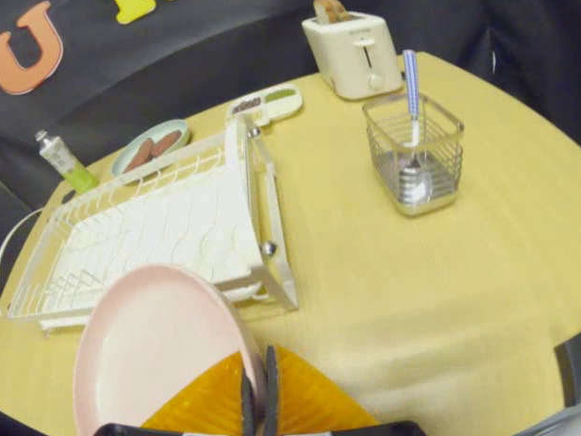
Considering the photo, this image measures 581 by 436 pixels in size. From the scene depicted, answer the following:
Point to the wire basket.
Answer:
[413, 153]

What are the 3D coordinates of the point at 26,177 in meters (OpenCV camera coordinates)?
(-0.907, -0.179, 0.748)

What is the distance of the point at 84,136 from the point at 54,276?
1.855 ft

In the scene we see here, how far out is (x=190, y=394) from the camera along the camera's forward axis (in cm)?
9.3

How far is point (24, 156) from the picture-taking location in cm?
69.0

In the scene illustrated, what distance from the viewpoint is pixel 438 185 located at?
0.264 meters

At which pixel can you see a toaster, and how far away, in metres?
(354,55), 0.414 metres

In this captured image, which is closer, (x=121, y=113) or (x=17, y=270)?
(x=17, y=270)

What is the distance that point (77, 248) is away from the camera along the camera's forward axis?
424 mm

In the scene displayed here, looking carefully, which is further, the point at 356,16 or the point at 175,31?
the point at 175,31

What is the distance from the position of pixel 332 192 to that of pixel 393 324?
190 millimetres

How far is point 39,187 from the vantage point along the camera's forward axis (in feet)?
2.600

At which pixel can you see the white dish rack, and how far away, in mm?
[149,233], 383 mm

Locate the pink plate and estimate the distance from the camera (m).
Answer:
[149,349], 0.188 m

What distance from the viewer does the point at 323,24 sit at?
0.414 m

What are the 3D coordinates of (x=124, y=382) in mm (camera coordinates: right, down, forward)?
(-126, 146, 175)

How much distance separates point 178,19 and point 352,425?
0.853 m

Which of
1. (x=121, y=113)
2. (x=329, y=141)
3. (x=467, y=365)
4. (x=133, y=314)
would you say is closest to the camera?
(x=467, y=365)

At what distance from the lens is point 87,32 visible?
0.501 meters

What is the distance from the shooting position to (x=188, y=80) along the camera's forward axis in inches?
27.15

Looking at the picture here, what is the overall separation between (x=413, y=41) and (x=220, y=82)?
1.820ft
